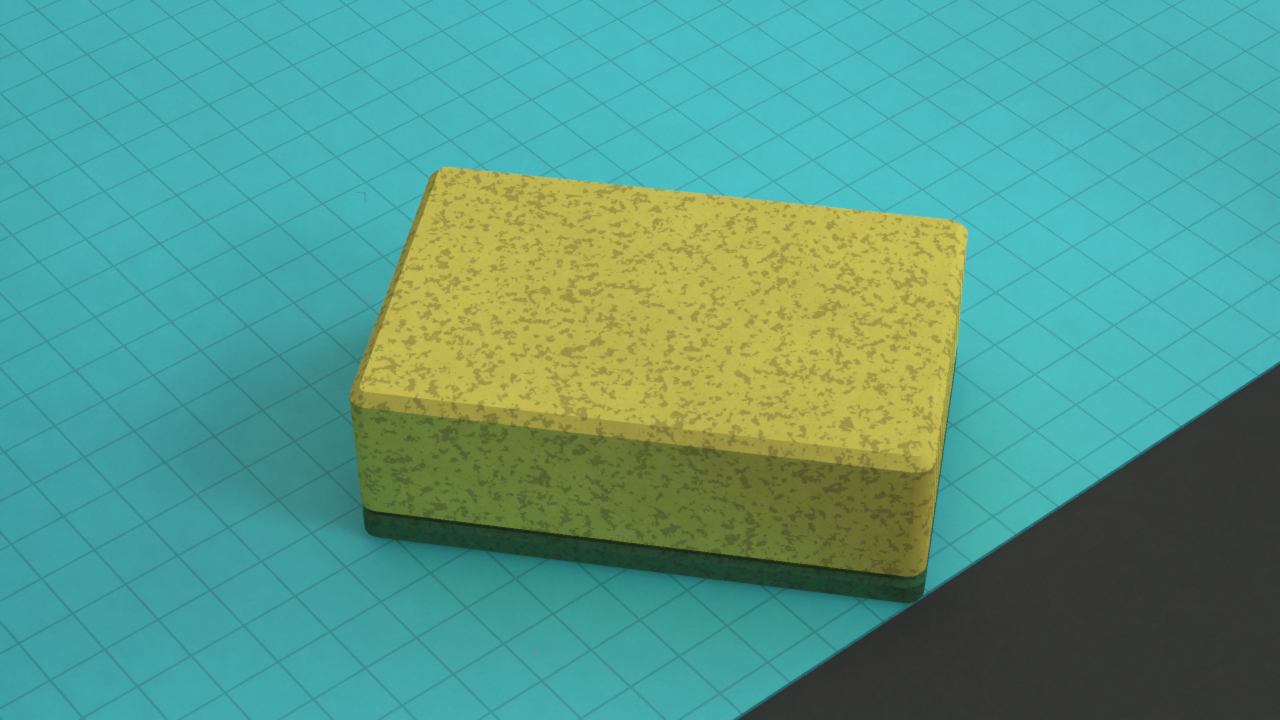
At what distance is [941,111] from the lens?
0.593 m

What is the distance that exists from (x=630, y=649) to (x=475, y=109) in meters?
0.159

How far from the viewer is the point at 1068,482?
511 mm

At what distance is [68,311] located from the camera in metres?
0.550

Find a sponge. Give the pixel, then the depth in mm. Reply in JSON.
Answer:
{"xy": [664, 383], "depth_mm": 480}

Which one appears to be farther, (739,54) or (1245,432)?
(739,54)

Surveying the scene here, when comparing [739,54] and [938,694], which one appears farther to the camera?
[739,54]

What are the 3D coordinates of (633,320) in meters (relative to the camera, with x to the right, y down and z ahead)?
(-0.001, -0.007, 0.492)

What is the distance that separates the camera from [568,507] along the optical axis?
1.598 feet

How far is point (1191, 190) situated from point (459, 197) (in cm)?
15.9

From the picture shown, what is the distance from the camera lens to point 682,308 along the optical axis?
0.494m

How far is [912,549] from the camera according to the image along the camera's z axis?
47.9cm

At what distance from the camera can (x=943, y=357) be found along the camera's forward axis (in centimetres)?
48.5

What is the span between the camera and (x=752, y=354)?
1.591 ft

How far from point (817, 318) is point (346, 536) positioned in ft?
0.313

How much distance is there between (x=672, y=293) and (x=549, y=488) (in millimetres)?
43

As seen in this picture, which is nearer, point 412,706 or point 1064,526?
point 412,706

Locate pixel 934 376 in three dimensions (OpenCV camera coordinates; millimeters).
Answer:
(52, 3, 480)
